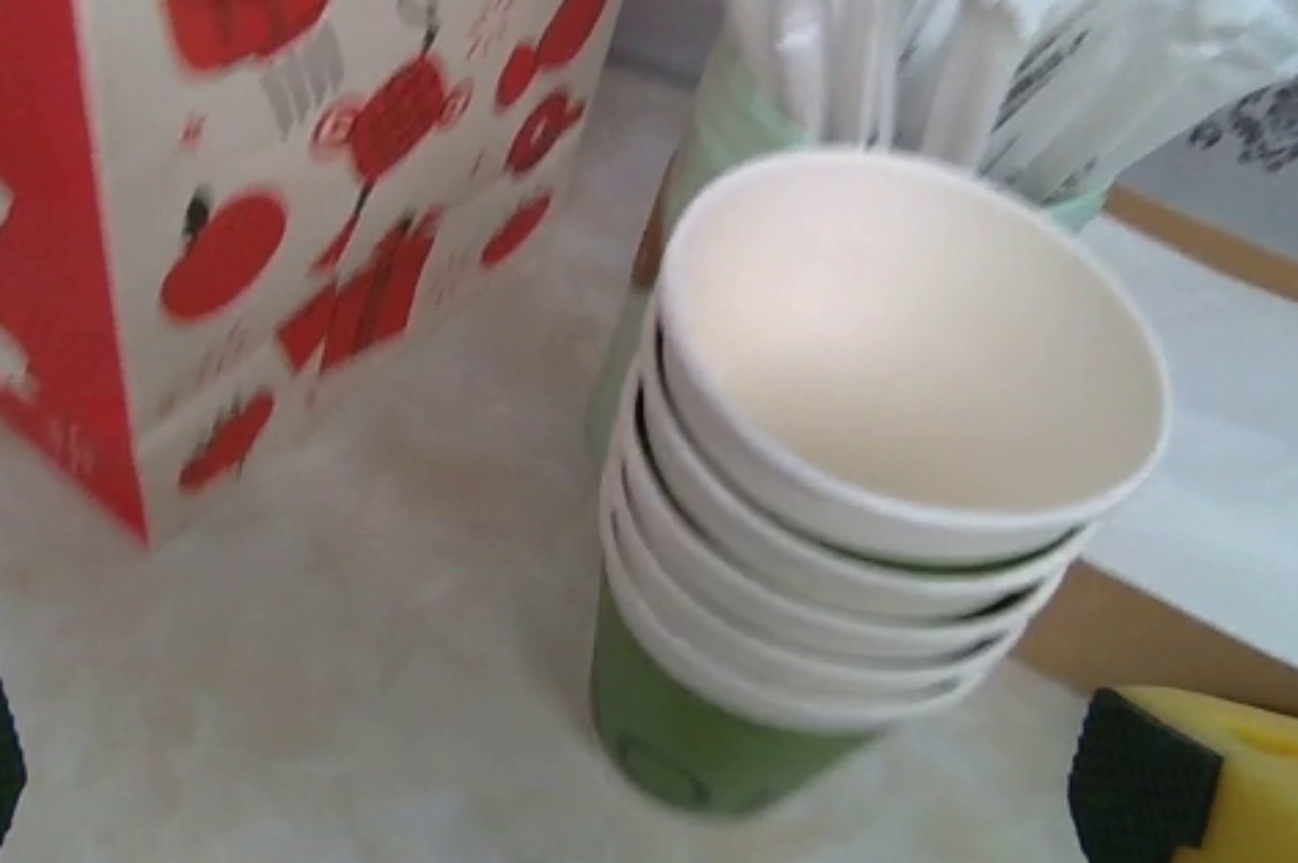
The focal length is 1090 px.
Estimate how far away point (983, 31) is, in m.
0.199
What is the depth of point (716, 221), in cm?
20.3
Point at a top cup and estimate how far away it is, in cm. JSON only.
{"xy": [906, 364], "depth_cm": 22.8}
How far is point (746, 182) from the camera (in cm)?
20.5
